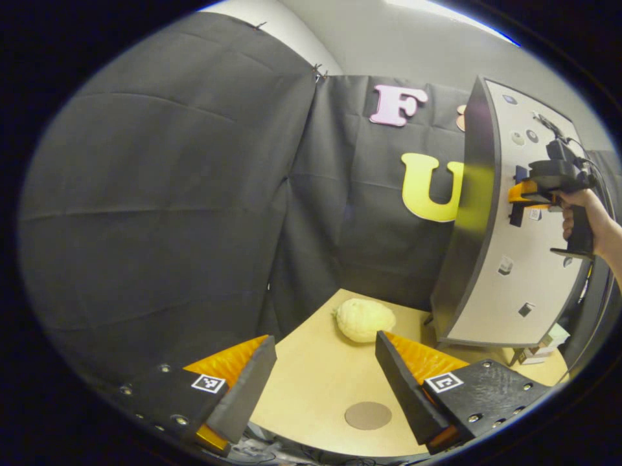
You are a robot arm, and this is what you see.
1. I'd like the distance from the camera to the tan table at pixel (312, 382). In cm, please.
approx. 38.3 cm
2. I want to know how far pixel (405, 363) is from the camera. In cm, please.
approx. 8.8 cm
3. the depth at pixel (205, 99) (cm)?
approx. 50.2 cm
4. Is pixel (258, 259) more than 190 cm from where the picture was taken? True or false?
false
